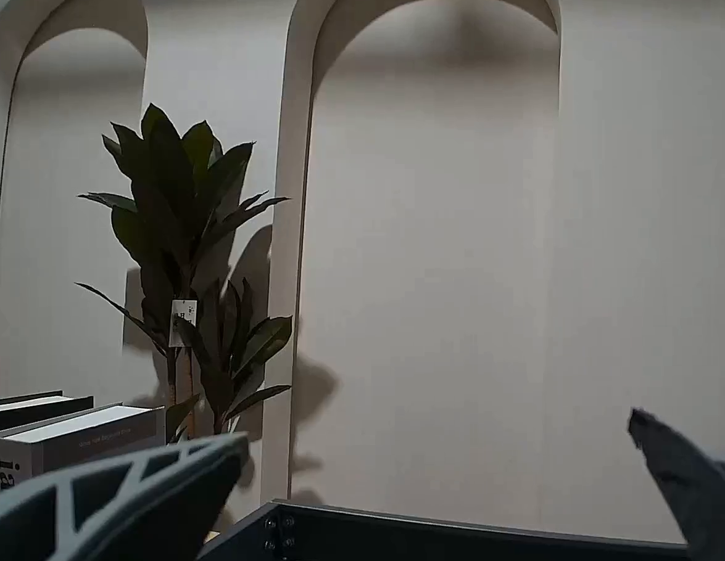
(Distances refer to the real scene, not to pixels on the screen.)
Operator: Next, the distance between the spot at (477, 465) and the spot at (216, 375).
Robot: ~78.6 centimetres
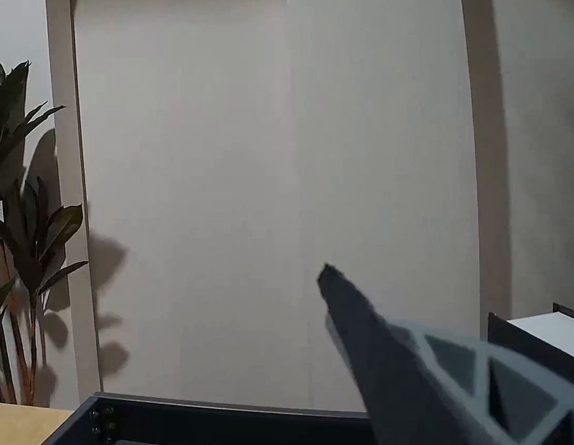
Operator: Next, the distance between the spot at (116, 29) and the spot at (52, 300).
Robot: ~99.9 centimetres
